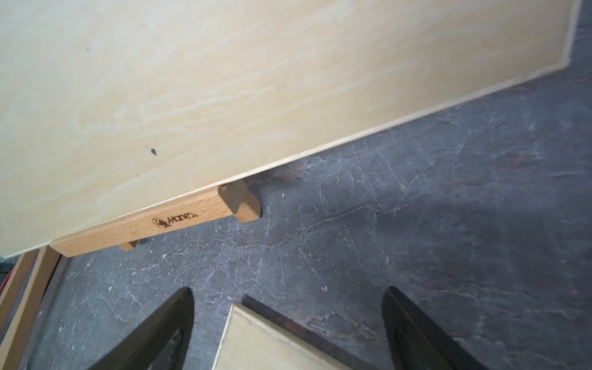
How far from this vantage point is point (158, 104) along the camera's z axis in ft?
0.36

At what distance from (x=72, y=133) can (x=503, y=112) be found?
0.27m

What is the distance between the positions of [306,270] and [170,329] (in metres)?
0.10

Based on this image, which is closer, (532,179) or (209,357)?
(532,179)

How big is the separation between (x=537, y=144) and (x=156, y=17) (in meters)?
0.20

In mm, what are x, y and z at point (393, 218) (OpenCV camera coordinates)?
(64, 20, 146)

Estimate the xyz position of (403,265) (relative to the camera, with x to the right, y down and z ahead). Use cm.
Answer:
(6.5, 4.5, 13.4)

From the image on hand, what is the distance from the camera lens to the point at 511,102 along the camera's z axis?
0.14 metres

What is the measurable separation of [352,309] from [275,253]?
0.07 meters

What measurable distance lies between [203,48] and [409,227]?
14.6 cm

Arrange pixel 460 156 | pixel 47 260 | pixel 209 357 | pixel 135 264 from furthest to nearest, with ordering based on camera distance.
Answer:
1. pixel 47 260
2. pixel 135 264
3. pixel 209 357
4. pixel 460 156

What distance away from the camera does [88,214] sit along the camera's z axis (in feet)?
0.58

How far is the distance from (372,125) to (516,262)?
0.10m

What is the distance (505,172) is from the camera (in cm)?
12.8

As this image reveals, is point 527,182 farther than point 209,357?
No

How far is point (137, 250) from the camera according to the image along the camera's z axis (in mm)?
266

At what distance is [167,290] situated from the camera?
8.57 inches

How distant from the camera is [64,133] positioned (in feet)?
0.41

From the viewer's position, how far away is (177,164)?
0.14m

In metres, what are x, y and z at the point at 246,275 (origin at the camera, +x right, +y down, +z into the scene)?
(-0.041, 0.070, 0.181)

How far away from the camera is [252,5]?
0.276 feet

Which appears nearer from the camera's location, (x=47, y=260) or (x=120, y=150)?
(x=120, y=150)

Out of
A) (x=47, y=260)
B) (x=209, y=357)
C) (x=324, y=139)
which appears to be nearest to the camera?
(x=324, y=139)
